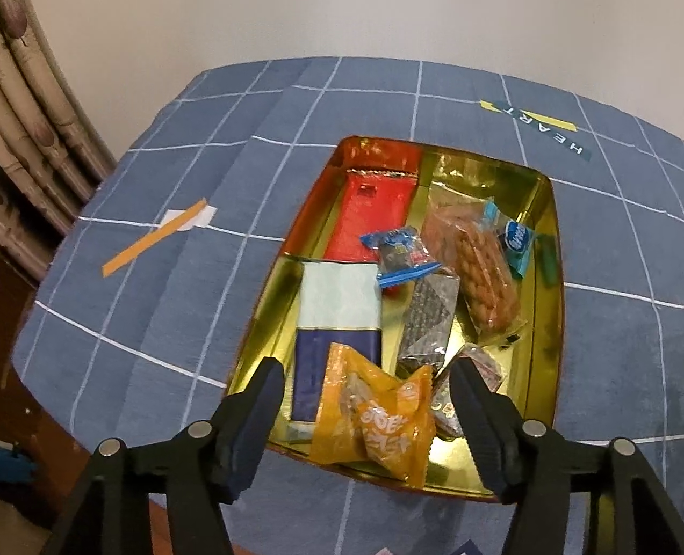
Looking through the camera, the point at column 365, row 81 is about 396 millimetres away.
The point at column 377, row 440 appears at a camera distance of 151 millimetres.
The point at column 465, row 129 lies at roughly 327 millimetres from the camera.
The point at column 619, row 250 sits 230 millimetres from the camera.
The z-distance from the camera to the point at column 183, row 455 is 65 millimetres.
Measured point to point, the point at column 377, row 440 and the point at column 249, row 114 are 400 millimetres apart.
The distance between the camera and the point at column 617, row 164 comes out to 287 millimetres.
